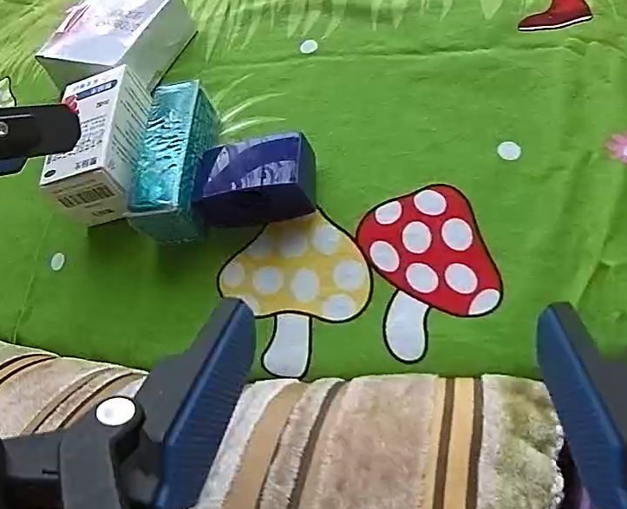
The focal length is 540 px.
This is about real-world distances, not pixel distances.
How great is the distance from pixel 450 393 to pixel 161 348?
0.122 meters

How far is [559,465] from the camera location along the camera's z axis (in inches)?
6.11

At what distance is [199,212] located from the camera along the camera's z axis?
0.745 feet

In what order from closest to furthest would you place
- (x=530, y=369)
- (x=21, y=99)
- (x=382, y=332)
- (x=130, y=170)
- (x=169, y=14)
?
(x=530, y=369) < (x=382, y=332) < (x=130, y=170) < (x=169, y=14) < (x=21, y=99)

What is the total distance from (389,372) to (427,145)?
100 mm

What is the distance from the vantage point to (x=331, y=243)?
219 mm

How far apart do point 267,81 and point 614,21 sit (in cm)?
18.6

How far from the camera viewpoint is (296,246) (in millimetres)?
223

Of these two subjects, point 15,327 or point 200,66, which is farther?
point 200,66

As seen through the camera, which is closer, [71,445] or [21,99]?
[71,445]

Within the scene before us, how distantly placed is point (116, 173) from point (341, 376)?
0.129 metres

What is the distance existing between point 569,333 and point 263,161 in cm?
14.7

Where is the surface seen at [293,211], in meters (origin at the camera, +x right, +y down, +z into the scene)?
(-0.008, -0.018, 0.223)

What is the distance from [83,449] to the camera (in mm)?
74

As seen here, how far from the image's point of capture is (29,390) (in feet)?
0.583

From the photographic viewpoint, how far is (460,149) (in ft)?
0.719

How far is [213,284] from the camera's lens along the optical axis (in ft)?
0.745

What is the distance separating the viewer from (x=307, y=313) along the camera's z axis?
0.209m

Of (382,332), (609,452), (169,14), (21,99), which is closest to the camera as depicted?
(609,452)

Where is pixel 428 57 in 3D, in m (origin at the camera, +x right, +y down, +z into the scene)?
(0.056, -0.097, 0.246)

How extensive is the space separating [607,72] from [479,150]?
0.077 metres

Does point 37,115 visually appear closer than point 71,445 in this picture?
No

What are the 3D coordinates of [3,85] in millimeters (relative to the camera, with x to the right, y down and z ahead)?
(-245, -116, 347)
